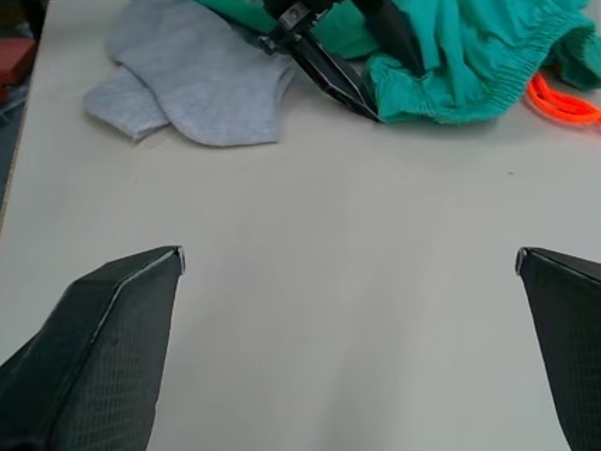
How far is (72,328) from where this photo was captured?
67 mm

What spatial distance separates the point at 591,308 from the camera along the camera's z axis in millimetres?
75

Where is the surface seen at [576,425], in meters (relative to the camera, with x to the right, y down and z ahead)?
(0.041, 0.029, 0.079)

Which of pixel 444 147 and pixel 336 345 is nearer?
pixel 336 345

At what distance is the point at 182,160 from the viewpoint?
12.48 inches

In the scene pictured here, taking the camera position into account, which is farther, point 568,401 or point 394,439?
point 394,439

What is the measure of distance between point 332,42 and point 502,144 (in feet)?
0.434

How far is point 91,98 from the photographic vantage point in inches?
13.91

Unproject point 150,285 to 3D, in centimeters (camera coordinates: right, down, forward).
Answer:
(-2.3, 0.9, 8.5)

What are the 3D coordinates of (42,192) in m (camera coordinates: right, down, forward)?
(-0.142, -0.018, 0.305)

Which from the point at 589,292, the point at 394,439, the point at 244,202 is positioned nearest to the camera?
the point at 589,292

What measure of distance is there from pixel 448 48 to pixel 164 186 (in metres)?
0.186

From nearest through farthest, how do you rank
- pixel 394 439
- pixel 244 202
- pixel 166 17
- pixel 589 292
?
pixel 589 292 → pixel 394 439 → pixel 244 202 → pixel 166 17

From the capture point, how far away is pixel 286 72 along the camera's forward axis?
0.364m

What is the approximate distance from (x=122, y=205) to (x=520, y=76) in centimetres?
23.3

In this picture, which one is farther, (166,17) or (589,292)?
(166,17)

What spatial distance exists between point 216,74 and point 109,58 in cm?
8.9

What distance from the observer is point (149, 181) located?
306 millimetres

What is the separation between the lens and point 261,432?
199 millimetres

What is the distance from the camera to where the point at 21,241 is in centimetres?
28.2

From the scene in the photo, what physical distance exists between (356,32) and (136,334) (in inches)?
12.32

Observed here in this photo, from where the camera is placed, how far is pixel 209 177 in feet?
1.005

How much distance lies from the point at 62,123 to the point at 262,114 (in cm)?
12.6
